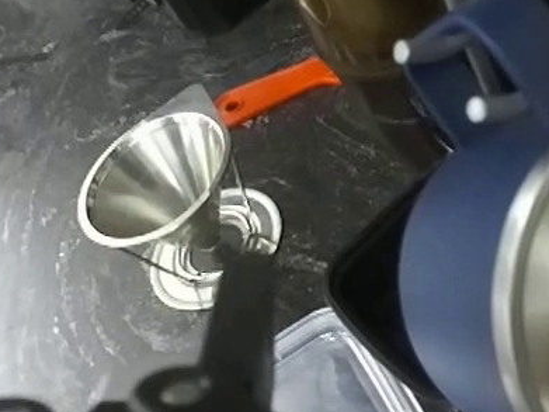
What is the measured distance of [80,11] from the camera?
0.980 metres

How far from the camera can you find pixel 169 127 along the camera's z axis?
0.667 meters

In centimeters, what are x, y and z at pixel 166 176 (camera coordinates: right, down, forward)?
(-6.9, -1.9, 67.3)

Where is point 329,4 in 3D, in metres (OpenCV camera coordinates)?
(0.030, -0.108, 0.551)

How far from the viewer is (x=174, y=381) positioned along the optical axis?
11.8 centimetres

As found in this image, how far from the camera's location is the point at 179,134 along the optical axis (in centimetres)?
66.6

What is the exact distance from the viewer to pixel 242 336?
131 mm

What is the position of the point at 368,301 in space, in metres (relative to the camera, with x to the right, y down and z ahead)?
(0.053, 0.053, 0.576)

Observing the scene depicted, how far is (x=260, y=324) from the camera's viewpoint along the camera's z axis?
0.135 m

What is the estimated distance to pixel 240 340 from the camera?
0.130 m

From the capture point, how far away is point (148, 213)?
2.201ft

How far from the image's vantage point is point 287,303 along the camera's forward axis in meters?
0.640
